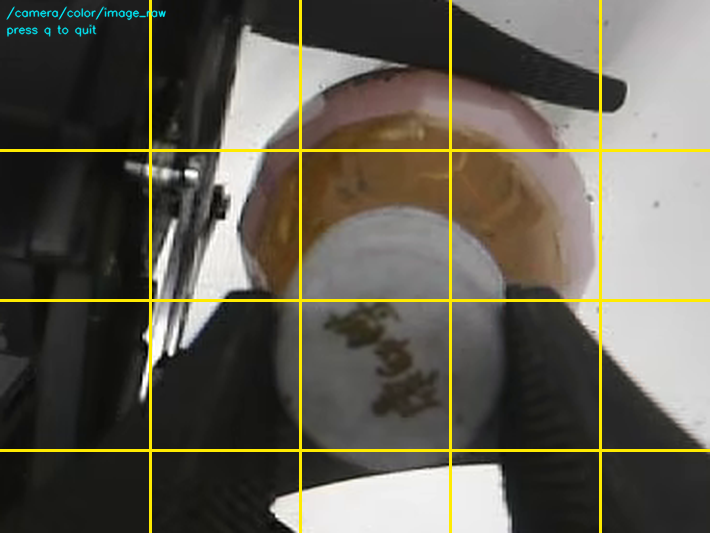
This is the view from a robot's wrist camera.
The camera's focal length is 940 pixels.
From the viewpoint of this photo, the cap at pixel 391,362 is eleven centimetres away.
